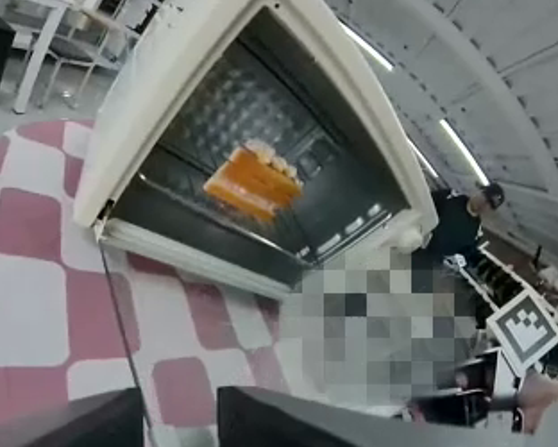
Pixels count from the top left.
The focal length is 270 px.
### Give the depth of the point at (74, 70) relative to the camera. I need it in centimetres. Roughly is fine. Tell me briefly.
Along the camera's viewing axis, the point at (74, 70) is 197 centimetres out.

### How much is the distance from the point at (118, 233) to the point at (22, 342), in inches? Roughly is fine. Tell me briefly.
From the point at (118, 233) to the point at (22, 342) it is 5 inches.

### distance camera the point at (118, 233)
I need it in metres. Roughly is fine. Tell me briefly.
The point at (118, 233) is at a depth of 0.23 metres.

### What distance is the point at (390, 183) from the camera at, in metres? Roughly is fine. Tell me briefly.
Measured from the camera, the point at (390, 183) is 0.36 metres away.

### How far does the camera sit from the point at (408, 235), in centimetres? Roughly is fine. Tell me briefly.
Looking through the camera, the point at (408, 235) is about 40 centimetres away.

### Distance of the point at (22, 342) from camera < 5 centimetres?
no

